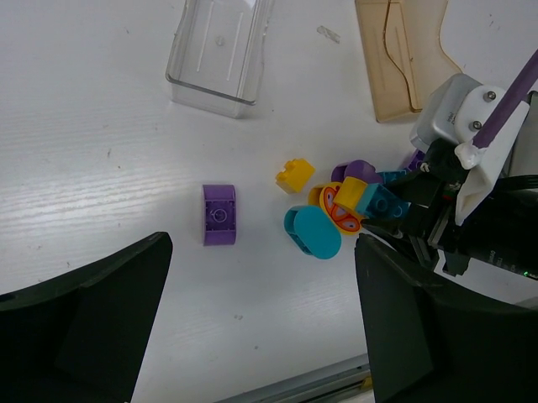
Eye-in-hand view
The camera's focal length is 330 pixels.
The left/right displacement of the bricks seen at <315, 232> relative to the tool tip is 5.4 cm to the right.
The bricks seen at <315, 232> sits 34.4 cm from the camera.
